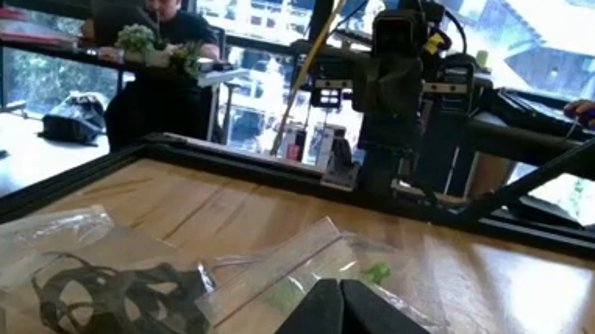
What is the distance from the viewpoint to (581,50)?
109.07 inches

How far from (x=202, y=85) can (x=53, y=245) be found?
90.83 inches

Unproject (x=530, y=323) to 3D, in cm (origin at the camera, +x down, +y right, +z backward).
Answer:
(16.2, 24.1, -51.0)

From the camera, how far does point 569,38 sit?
276.4 centimetres

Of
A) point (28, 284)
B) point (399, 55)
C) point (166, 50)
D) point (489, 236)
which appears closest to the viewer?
point (28, 284)

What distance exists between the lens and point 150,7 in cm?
270.4

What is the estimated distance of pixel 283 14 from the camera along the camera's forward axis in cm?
289.8

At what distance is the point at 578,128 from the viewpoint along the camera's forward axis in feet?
3.934

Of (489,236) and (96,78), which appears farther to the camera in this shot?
(96,78)

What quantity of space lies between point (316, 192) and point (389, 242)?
154 millimetres

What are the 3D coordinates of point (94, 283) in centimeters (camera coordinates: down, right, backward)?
(7.7, -13.5, -32.7)

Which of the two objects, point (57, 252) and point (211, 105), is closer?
point (57, 252)

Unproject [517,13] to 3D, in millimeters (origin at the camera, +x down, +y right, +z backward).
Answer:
(-812, 1169, -2772)

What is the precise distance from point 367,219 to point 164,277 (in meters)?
0.419

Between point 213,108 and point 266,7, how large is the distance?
65.4 cm

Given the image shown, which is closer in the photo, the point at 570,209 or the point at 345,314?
the point at 345,314

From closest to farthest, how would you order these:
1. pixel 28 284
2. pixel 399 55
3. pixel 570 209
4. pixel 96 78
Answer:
pixel 28 284 < pixel 399 55 < pixel 570 209 < pixel 96 78

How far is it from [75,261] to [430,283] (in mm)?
375

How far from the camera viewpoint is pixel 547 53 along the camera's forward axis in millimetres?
2793

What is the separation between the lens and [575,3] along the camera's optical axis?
273.2 cm

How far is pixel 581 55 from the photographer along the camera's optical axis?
2.774 metres

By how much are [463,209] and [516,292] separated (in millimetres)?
210

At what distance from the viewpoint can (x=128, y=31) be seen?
2.565 meters
